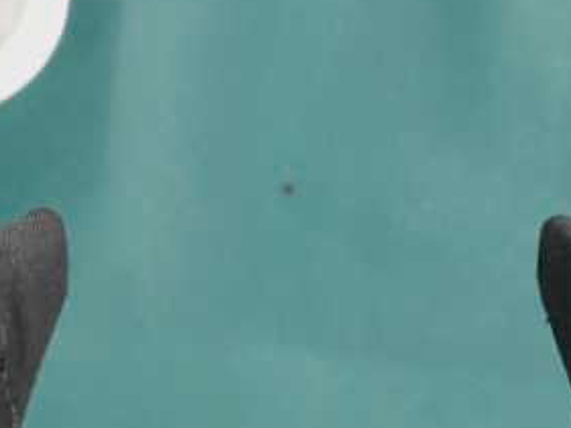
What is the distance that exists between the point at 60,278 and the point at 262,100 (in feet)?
0.73

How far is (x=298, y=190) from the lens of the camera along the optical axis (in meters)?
0.38

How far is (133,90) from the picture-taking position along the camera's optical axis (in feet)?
1.24

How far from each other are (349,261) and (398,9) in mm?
76

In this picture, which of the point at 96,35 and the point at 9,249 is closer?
the point at 9,249

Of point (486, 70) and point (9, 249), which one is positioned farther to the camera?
point (486, 70)

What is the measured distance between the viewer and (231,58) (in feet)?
1.24

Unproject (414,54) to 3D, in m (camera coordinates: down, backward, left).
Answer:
(-0.047, -0.381, -0.038)

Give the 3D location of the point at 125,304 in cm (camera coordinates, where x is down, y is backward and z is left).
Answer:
(2.6, -36.9, 4.5)

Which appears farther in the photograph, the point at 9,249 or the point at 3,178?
the point at 3,178

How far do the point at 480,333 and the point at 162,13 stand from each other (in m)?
0.13

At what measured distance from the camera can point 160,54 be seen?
14.89 inches

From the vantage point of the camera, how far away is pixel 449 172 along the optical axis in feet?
1.24

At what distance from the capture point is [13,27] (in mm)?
351

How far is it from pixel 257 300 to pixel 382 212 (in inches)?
1.73

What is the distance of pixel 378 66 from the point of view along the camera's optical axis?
380mm

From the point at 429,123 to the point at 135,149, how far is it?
86 millimetres

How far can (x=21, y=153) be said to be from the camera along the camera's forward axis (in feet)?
1.22

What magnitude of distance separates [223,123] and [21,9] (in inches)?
2.65

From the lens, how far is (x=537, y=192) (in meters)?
0.38

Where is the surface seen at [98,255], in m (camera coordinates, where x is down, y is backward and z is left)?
(0.012, -0.370, 0.053)
